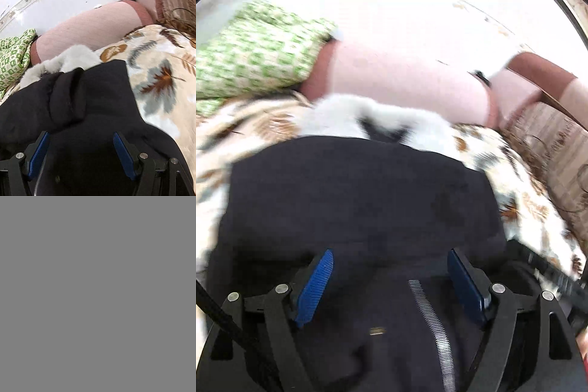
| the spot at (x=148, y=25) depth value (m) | 0.502 |
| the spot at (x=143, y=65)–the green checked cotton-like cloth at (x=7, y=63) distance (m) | 0.671 |
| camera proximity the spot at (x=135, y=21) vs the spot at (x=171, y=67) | spot at (x=171, y=67) |
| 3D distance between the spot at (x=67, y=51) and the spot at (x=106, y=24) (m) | 0.316 |
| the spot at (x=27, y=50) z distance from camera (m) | 0.573 |
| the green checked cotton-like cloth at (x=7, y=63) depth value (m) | 0.477 |
